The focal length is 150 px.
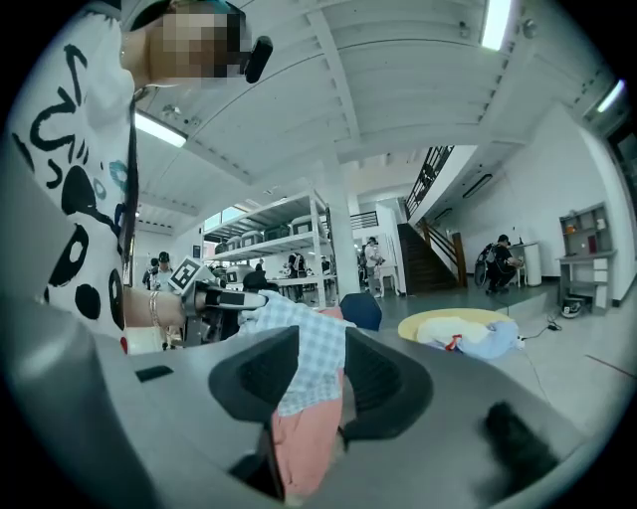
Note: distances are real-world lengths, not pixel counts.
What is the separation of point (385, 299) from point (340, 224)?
94.02 inches

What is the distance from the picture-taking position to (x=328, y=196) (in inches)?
73.93

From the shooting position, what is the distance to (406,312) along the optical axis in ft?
7.26

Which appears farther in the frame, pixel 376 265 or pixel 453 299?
pixel 376 265

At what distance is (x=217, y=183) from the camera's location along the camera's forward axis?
2.42m

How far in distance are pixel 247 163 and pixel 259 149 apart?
0.39 meters

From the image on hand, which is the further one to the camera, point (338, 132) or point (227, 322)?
point (338, 132)

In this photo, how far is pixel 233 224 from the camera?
1.91 meters

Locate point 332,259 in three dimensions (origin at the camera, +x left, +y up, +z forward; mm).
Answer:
(-140, -60, 1874)

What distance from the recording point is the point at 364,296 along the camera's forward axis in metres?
1.45

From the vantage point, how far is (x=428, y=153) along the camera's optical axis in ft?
11.06

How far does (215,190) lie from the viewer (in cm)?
261.8

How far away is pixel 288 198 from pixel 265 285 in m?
0.93

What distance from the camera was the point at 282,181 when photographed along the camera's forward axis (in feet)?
7.79

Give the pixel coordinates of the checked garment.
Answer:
(313, 353)

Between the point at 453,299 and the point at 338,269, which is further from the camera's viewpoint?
the point at 453,299

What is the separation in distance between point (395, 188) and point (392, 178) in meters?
0.55

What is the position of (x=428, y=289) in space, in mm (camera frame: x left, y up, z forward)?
(-2642, -858, 3246)
